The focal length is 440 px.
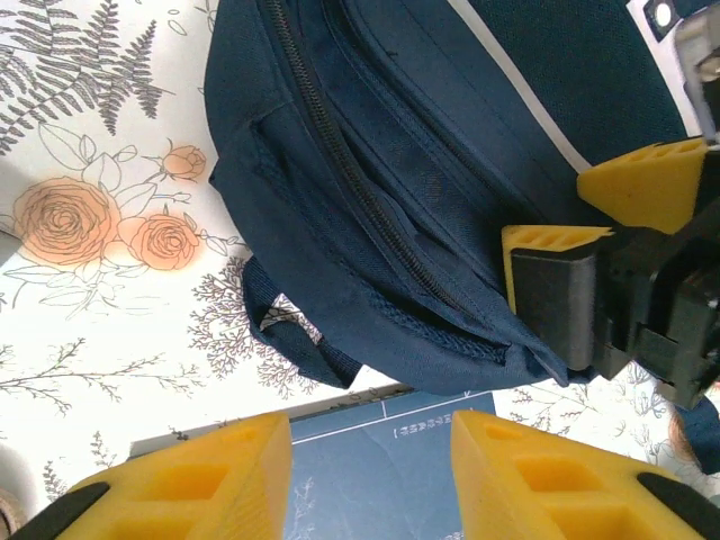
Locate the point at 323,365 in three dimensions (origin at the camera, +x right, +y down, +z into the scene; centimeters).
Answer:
(-2.0, 4.7, 22.1)

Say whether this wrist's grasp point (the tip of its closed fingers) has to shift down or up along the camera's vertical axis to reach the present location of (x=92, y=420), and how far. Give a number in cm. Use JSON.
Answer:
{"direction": "down", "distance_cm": 3.0}

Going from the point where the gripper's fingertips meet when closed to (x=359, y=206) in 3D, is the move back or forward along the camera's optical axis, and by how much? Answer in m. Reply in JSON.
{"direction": "forward", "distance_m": 0.061}

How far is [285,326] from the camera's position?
217 mm

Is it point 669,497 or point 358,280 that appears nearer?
point 669,497

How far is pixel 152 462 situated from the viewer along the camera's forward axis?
7.0cm

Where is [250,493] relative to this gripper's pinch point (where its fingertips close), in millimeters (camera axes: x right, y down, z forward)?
(-19, -1, -29)

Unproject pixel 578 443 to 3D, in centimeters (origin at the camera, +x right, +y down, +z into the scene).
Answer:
(3.6, 2.9, 7.3)

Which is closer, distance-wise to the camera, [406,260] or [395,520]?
[406,260]

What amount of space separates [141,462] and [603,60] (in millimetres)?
287

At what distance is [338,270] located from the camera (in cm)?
16.4

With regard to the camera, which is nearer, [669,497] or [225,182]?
[669,497]

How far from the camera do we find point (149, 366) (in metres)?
0.196

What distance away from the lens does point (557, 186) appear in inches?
8.72

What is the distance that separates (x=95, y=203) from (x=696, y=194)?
0.870 ft

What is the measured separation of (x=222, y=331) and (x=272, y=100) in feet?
0.359

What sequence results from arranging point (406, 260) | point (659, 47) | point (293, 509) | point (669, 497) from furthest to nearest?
1. point (659, 47)
2. point (293, 509)
3. point (406, 260)
4. point (669, 497)

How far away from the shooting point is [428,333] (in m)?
0.178

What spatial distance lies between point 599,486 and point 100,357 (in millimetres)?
196

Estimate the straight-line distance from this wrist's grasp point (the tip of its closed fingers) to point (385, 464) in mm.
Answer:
143

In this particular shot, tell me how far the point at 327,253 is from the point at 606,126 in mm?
187

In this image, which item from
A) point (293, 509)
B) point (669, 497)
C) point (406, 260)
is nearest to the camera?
point (669, 497)

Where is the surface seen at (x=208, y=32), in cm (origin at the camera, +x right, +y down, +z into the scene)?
(-7.9, -12.1, 22.1)

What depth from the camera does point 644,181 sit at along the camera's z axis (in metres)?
0.203

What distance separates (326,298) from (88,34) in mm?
168

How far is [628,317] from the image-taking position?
150 mm

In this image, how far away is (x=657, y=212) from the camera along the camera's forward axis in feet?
0.674
